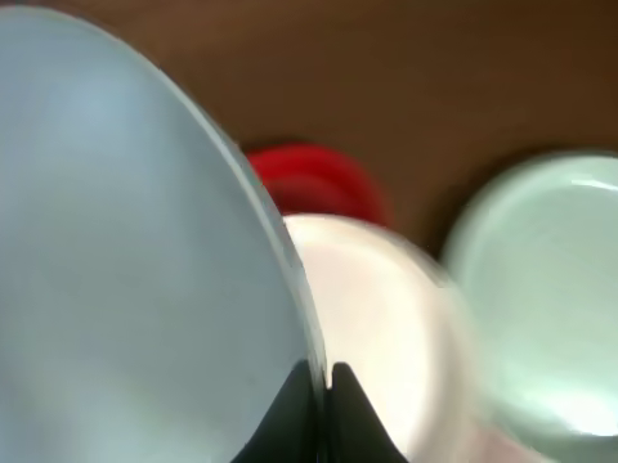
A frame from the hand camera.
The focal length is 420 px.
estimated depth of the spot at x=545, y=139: 10.8 inches
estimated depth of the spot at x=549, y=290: 10.1 inches
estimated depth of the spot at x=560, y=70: 11.0 inches
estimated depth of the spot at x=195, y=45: 11.3 inches
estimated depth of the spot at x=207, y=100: 11.1 inches
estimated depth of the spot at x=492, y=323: 10.0 inches
